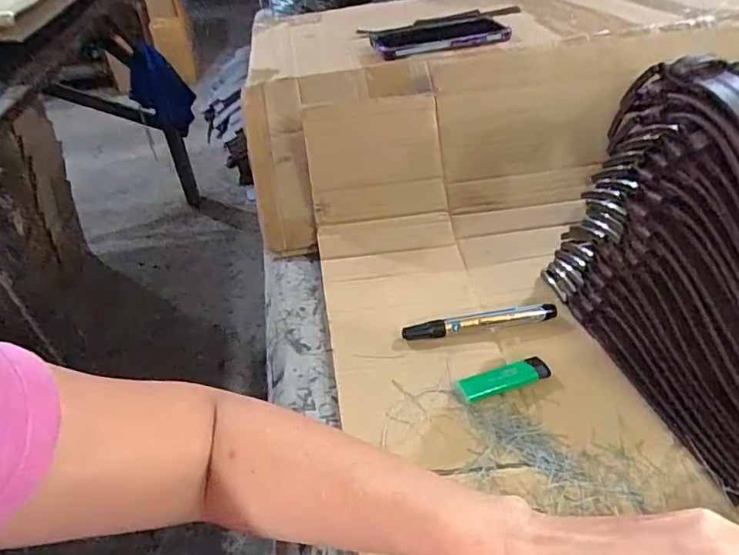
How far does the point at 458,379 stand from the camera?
472 mm

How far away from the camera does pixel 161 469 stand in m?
0.29

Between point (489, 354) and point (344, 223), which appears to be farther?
point (344, 223)

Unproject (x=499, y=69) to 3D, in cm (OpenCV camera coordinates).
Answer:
(15.2, -24.4, 65.6)

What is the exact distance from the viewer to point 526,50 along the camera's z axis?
0.67 meters

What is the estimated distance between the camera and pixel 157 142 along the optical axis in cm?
268.8

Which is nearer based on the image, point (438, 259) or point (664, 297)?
point (664, 297)

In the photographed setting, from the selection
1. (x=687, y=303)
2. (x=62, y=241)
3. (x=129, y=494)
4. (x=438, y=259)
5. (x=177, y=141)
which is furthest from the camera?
(x=177, y=141)

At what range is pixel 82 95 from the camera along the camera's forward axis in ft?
7.60

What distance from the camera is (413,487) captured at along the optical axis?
29.1 cm

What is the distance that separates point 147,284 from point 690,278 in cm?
197.1

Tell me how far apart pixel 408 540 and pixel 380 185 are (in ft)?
1.41

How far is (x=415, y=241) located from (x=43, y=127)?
6.732 feet

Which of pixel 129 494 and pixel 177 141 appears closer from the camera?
pixel 129 494

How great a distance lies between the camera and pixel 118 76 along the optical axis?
228.1cm

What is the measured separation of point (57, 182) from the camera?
2145 mm

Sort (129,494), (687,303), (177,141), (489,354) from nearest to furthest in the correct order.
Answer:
(129,494)
(687,303)
(489,354)
(177,141)

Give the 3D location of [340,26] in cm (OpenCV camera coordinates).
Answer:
(-4.4, -38.2, 85.3)

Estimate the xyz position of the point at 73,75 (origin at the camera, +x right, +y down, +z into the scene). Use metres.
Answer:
(-1.225, -0.837, 2.320)

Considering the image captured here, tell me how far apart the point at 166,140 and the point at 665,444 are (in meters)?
2.54

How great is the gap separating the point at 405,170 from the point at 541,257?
0.18 meters

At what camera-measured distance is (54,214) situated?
211.7cm

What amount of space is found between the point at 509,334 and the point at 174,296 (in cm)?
169.2
